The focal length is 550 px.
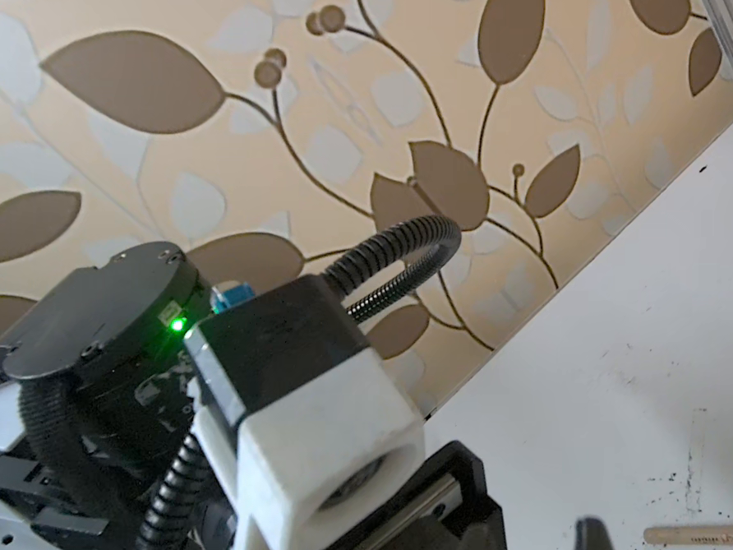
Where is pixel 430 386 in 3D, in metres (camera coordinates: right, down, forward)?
(0.097, 0.148, 0.801)

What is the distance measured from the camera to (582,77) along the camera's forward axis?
0.676 metres

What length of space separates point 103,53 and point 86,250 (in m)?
0.196

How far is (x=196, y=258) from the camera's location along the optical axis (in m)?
0.718

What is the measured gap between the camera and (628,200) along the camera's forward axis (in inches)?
29.02

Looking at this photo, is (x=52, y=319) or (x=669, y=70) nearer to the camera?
(x=52, y=319)

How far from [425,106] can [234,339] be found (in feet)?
1.942

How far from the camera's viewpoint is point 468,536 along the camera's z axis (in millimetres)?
90

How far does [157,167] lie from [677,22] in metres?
0.666

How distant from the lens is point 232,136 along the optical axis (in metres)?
0.675

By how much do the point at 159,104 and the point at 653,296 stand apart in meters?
0.563

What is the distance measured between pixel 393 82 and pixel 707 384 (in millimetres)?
467

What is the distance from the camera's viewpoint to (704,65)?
680 millimetres

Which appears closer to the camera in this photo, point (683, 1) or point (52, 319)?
point (52, 319)

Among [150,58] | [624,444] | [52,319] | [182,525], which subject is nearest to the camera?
[182,525]

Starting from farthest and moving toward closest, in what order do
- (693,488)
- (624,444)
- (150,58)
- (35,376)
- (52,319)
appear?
(150,58) > (624,444) > (693,488) > (52,319) > (35,376)

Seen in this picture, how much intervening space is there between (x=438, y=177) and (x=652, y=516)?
445 mm

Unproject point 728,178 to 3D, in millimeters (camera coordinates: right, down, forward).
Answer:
(433, -108, 574)

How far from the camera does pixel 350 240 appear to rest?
0.724 metres

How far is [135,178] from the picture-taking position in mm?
684

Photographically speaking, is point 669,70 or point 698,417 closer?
point 698,417

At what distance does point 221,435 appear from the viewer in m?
0.144

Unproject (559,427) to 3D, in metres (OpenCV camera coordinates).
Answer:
(0.196, 0.146, 0.539)
